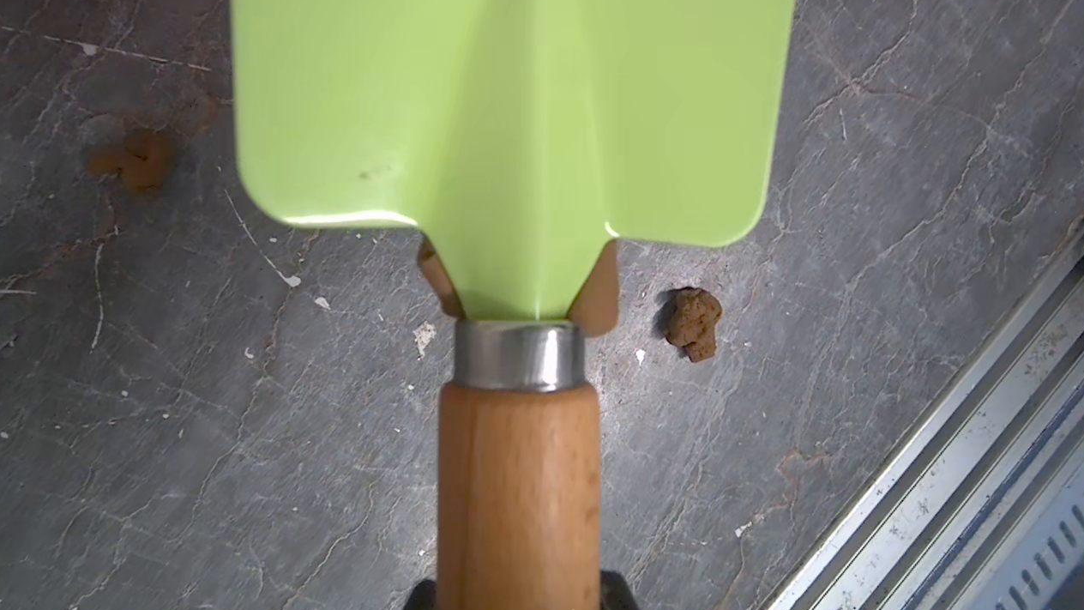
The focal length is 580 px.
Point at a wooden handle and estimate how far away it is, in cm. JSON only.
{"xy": [516, 607], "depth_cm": 6.7}
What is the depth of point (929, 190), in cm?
27.1
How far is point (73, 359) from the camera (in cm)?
19.2
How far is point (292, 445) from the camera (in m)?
0.209
